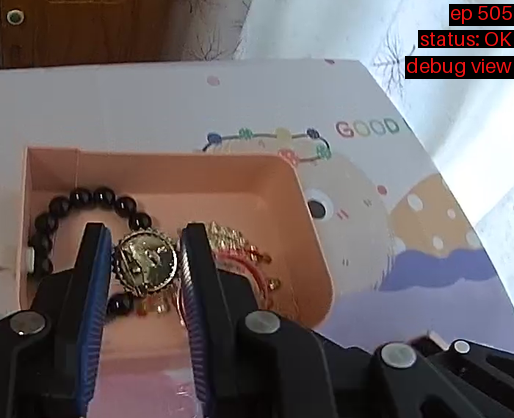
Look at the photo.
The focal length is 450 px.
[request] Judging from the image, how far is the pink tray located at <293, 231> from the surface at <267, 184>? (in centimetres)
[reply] Roughly 4.4 cm.
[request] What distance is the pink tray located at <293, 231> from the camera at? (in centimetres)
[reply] Roughly 31.1 cm.
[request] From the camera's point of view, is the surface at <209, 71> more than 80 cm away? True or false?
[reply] False.
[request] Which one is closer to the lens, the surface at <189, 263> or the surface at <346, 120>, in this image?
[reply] The surface at <189, 263>.
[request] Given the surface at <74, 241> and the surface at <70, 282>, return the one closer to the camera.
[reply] The surface at <70, 282>.
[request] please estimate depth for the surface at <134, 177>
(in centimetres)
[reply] Roughly 29.4 cm.
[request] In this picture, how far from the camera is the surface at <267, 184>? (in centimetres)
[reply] Roughly 33.4 cm.
